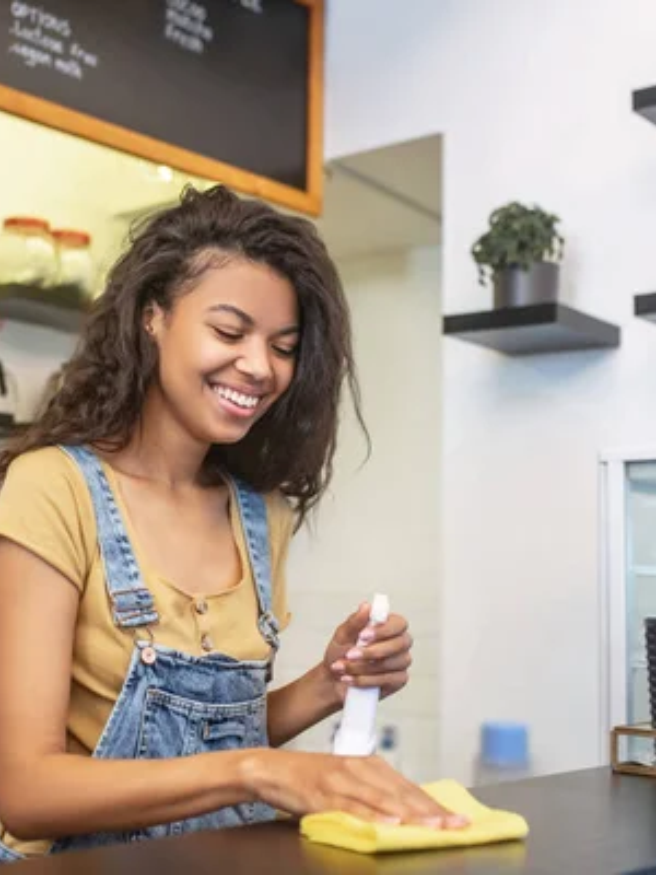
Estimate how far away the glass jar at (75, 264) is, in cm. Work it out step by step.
Edges: (80, 230), (85, 296)
Actual size ≈ 16.8 cm
Size in pixels = √((85 − 80)² + (296 − 230)²) = 66 px
Focal length ≈ 1330 px
Distance = focal length × actual size ÷ size in pixels = 1330 × 16.8 ÷ 66 = 338.5 cm
